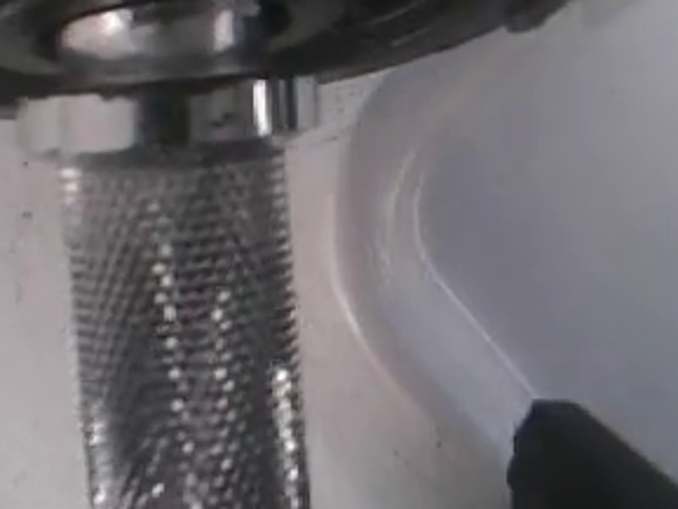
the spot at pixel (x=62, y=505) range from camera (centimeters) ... 17.1
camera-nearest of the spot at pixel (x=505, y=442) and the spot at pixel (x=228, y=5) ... spot at pixel (x=228, y=5)
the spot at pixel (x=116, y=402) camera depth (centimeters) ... 11.6
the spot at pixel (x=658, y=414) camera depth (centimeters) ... 20.1
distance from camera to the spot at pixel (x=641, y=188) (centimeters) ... 19.7
